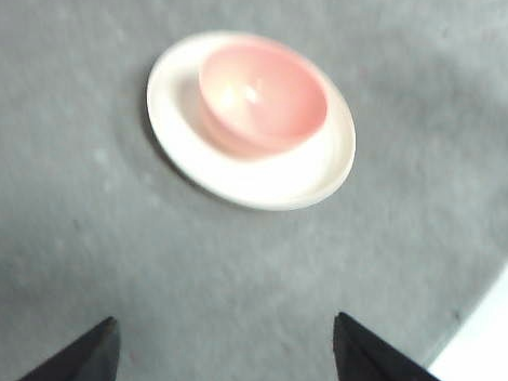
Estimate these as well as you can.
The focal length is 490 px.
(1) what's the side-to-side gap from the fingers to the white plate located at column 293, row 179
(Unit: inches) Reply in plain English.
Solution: To line the gripper up with the white plate located at column 293, row 179, it needs to move 2.3 inches to the right.
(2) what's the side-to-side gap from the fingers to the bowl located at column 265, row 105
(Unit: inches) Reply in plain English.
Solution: To line the gripper up with the bowl located at column 265, row 105, it needs to move 1.4 inches to the right.
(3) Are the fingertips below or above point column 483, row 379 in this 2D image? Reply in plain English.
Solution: In the 2D image, the fingertips are above point column 483, row 379.
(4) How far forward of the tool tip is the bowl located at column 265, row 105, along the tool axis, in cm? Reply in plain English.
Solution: The gripper's remaining advance to be level with the bowl located at column 265, row 105 is 38.4 centimeters.
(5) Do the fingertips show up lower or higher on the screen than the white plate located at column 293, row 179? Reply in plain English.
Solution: In the photo, the fingertips appear lower than the white plate located at column 293, row 179.
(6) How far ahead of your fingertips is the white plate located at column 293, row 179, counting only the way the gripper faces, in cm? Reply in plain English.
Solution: In the gripper's forward direction, the gap from the tips to the white plate located at column 293, row 179 measures 32.9 centimeters.
